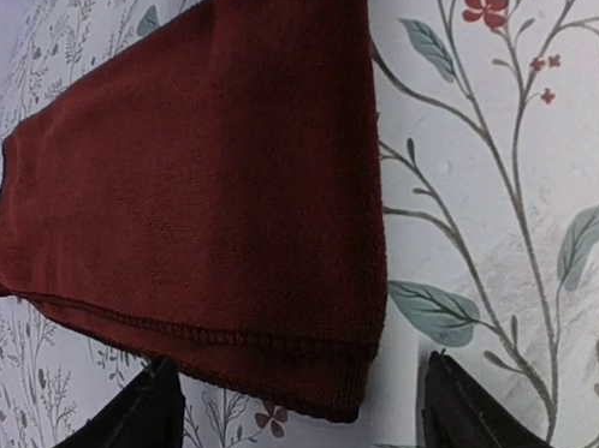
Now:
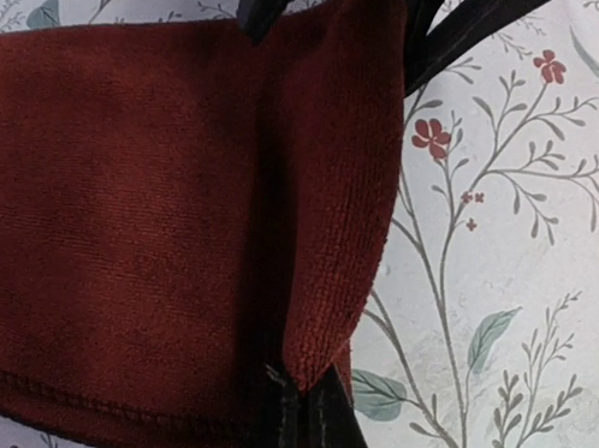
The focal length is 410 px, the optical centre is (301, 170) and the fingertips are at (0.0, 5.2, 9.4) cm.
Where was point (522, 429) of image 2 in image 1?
out of view
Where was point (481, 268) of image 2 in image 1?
[567, 149]
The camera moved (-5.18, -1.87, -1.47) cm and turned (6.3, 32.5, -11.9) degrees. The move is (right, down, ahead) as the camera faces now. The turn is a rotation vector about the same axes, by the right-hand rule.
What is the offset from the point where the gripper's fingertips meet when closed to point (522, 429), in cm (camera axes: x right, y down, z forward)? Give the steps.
Match in image 1: out of view, so can't triangulate
Depth by eye ~ 10.4 cm
Right of the camera ~ 7.3 cm
Down from the camera ~ 8.6 cm
Offset = (right, down, depth) - fingertips = (7.3, 8.6, 10.4) - (0.0, 5.2, 9.4) = (7.3, 3.4, 1.0) cm
Between the fingers? no
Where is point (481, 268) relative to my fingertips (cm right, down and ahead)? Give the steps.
Match in image 1: (567, 149)
Lens distortion: large, but it has little effect on this depth
Without the rotation = (567, 149) rotated by (-6.3, -32.5, 11.9) degrees = (301, 219)
Parallax in x = 301 - 481 = -180 px
Pixels from centre = 301 - 301 = 0 px
Depth = (focal length * move right - pixels from centre * move ahead) / parallax = (410 * (-5.18) - 0 * (-1.47)) / (-180) = (-2123.8 - 0) / (-180) = -2123.8 / (-180) = 11.8 cm
Right of the camera ~ 5.6 cm
Down from the camera ~ 3.1 cm
Offset = (right, down, depth) - fingertips = (5.6, 3.1, 11.8) - (0.0, 5.2, 9.4) = (5.6, -2.1, 2.4) cm
Between the fingers? no
